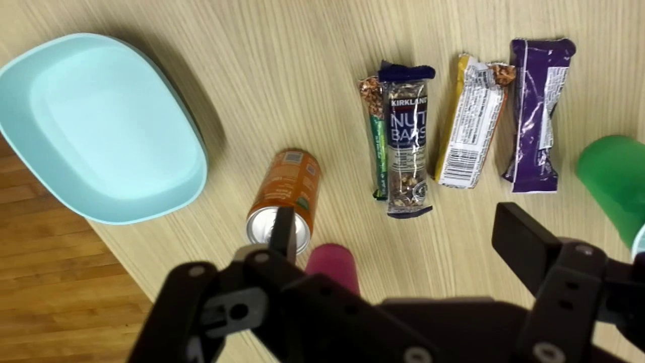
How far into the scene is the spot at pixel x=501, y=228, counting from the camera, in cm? approx. 15.3 cm
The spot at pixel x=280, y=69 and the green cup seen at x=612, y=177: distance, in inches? approx. 12.0 in
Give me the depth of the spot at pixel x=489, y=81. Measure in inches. approx. 12.6 in
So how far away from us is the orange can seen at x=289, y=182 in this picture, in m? approx. 0.322 m
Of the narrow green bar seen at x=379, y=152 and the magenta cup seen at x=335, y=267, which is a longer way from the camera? the magenta cup
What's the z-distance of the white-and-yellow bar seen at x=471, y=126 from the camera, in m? approx. 0.332 m
